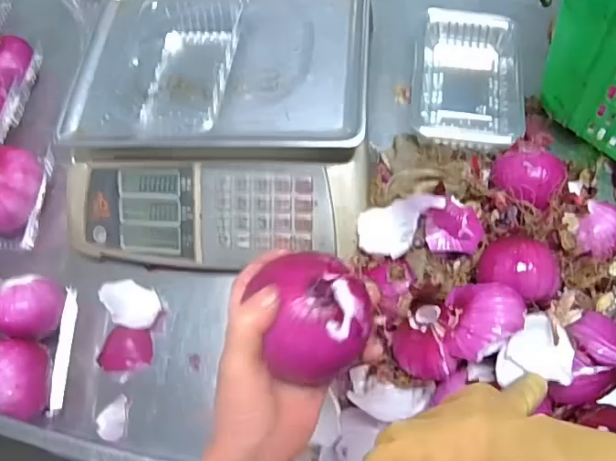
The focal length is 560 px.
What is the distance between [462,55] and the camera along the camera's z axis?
658mm

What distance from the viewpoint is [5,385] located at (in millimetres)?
502

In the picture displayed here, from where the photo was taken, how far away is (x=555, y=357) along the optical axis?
44.1cm

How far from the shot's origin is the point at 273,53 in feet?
1.902

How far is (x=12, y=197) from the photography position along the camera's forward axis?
612 mm

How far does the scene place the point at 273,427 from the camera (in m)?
0.326

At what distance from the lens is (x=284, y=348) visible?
32.0 cm

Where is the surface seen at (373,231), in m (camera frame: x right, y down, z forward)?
(0.065, 0.001, 0.551)

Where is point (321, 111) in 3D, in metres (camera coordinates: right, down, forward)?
(0.013, -0.118, 0.545)

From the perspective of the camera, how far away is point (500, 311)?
0.457 meters

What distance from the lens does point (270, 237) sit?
573mm

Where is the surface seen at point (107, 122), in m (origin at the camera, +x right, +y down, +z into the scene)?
(-0.219, -0.115, 0.575)
